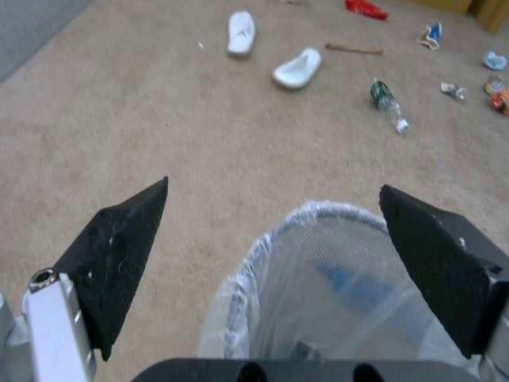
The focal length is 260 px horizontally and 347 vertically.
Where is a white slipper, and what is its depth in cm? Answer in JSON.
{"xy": [294, 75], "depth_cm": 87.7}
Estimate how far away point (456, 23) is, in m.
1.416
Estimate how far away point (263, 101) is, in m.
0.824
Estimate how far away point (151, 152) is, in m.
0.657
